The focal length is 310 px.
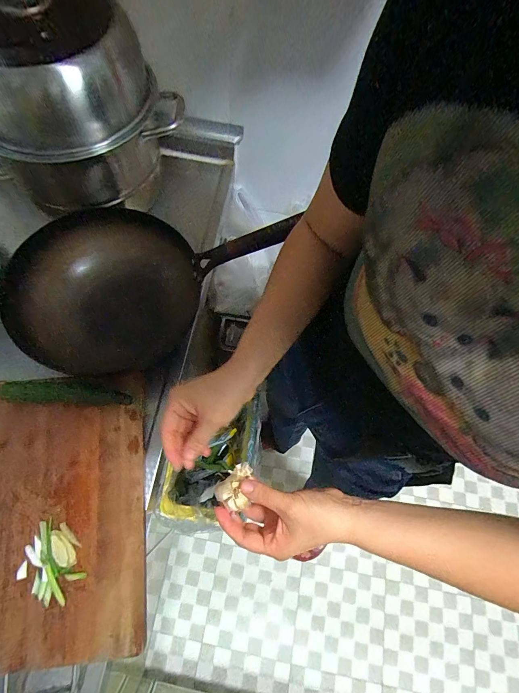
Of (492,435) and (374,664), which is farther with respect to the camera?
(374,664)

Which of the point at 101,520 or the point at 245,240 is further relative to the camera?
the point at 245,240

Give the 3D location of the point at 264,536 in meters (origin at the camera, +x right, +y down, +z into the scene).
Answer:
(0.003, 0.205, 0.321)

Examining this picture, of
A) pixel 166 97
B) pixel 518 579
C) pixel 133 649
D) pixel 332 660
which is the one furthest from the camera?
pixel 332 660

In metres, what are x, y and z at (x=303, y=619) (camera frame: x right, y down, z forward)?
(0.139, 0.941, 1.019)

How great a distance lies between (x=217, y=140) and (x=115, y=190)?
0.922 ft

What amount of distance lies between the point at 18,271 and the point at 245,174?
1.748 ft

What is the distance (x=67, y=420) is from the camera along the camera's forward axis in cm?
44.8

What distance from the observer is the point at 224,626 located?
0.98 metres

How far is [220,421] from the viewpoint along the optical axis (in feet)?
1.08

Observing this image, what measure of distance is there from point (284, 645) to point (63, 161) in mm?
1424

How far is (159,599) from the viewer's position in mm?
962

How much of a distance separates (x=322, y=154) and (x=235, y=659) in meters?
1.50

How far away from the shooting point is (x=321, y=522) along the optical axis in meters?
0.31

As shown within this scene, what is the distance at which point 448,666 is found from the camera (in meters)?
1.01

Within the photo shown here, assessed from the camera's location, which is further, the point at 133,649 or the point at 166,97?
the point at 166,97

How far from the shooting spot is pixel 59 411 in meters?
0.45

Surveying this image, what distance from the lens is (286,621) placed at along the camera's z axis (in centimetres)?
101.1

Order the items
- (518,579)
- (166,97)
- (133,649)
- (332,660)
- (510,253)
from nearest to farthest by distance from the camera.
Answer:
(510,253), (518,579), (133,649), (166,97), (332,660)

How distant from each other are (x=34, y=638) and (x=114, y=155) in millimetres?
678

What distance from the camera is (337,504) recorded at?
12.63 inches

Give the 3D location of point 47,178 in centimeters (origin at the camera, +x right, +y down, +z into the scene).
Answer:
(-33.1, -25.5, 47.8)

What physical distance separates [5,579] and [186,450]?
0.32 meters
